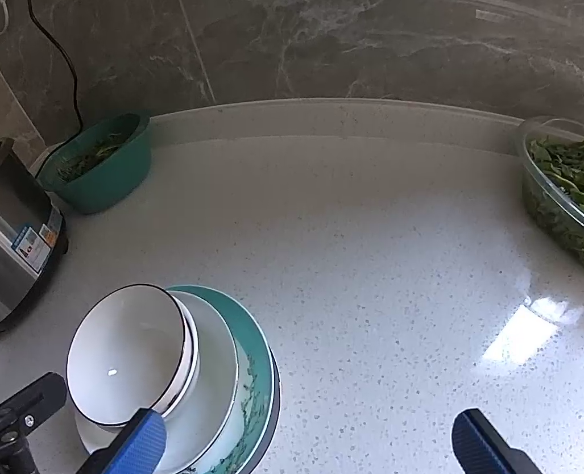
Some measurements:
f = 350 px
pixel (302, 371) camera range - 0.29 m
farther one between pixel (66, 461) and pixel (495, 70) - Pixel (495, 70)
pixel (530, 166) distance from lens - 0.31 m
real distance pixel (74, 201) to pixel (538, 450) - 0.67 m
camera-to-pixel (74, 201) distance - 0.48 m
depth diff pixel (69, 448) - pixel (538, 450) - 0.06 m
estimated 3D distance, pixel (495, 70) to pixel (66, 461) - 0.70 m
